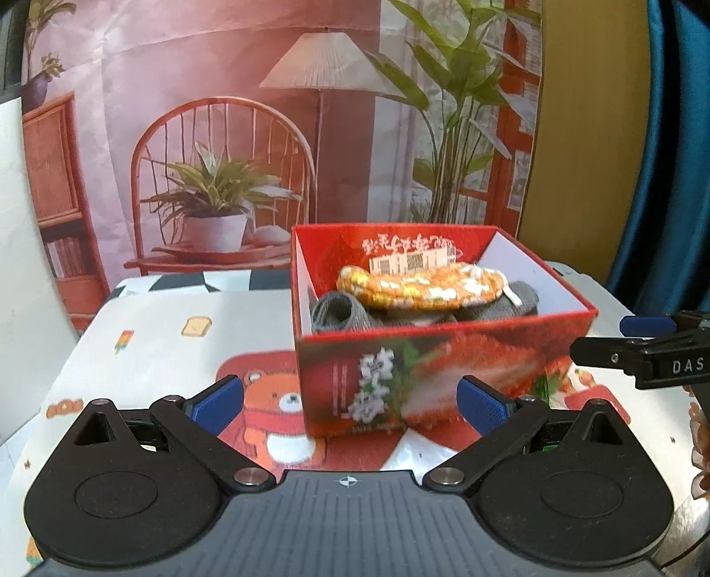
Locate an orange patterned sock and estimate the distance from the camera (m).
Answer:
(417, 286), 0.321 m

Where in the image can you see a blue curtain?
[675, 156]

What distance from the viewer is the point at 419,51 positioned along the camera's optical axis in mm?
496

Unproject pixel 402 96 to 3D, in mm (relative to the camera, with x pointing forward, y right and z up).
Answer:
(548, 106, 387)

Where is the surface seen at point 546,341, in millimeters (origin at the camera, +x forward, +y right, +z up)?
(270, 185, -41)

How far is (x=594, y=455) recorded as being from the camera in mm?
54

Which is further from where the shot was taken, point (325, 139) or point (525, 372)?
point (325, 139)

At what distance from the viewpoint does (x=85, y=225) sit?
1.868ft

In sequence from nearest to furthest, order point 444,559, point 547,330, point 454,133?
point 444,559, point 547,330, point 454,133

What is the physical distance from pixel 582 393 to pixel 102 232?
0.927 m

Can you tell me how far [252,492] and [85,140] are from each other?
77.0 centimetres

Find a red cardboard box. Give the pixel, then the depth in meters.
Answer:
(444,355), 0.253 meters

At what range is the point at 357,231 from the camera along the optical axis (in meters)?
0.418

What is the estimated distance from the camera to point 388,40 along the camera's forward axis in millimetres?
480

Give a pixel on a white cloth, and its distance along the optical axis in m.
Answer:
(169, 337), 0.400 m

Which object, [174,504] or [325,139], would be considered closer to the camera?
[174,504]

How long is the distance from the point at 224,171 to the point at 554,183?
2.381 ft

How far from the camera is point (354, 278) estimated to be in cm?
30.8

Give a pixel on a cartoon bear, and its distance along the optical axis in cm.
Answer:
(275,413), 31.5 cm

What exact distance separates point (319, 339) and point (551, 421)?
0.551ft

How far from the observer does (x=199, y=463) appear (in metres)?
0.063

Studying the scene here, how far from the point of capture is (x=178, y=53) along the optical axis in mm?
431
